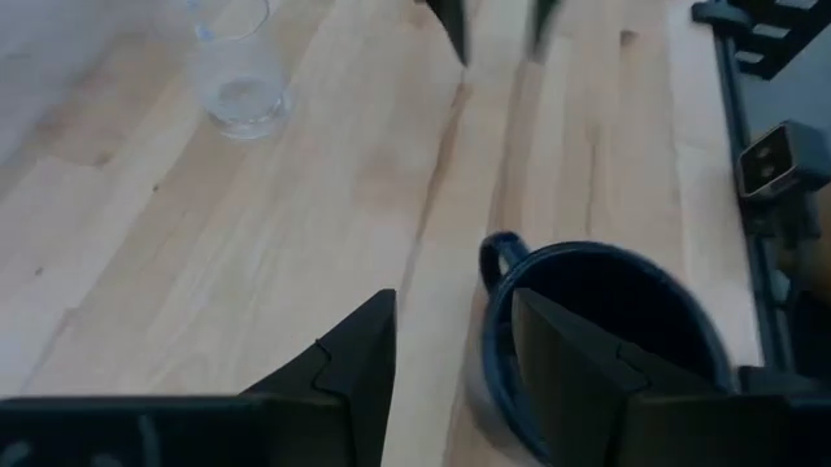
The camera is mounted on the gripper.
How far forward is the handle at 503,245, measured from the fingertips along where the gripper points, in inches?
4.3in

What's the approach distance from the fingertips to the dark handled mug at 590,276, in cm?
8.9cm

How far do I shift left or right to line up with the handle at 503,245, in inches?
right 1.3in

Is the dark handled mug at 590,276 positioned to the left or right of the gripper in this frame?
right

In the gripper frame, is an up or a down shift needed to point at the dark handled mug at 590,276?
down

